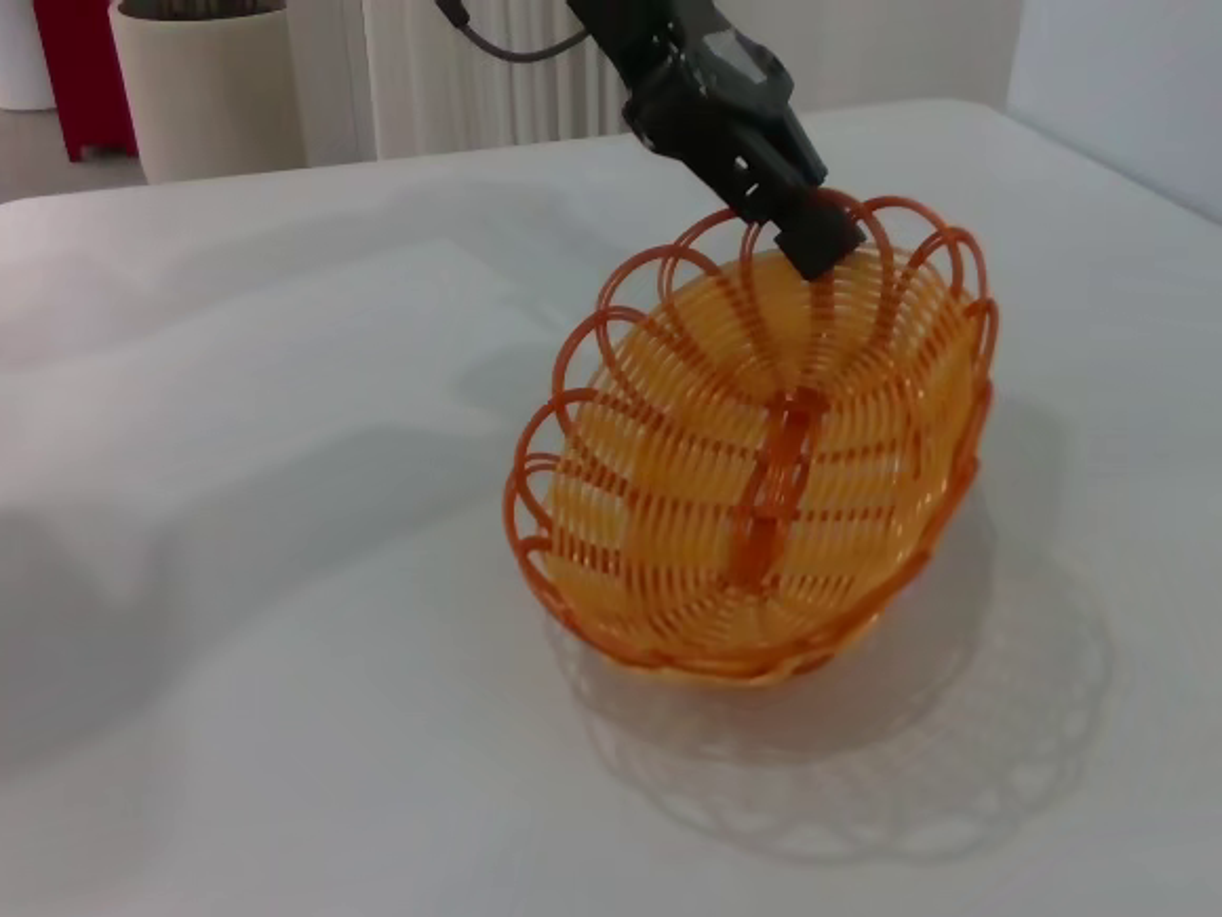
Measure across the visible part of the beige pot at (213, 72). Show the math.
Physical size ≈ 24.5 cm
Opposite edges: (128, 94), (293, 73)
Apparent size = √((293 - 128)² + (94 - 73)²) = 166 px
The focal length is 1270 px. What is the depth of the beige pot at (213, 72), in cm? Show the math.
Distance = focal length × physical size / apparent size = 1270 × 24.5 / 166 = 187.4 cm
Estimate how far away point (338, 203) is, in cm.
67.1
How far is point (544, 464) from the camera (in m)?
0.43
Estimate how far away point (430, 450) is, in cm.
45.1
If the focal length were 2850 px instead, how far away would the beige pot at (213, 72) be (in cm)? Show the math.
Distance = focal length × physical size / apparent size = 2850 × 24.5 / 166 = 420.6 cm
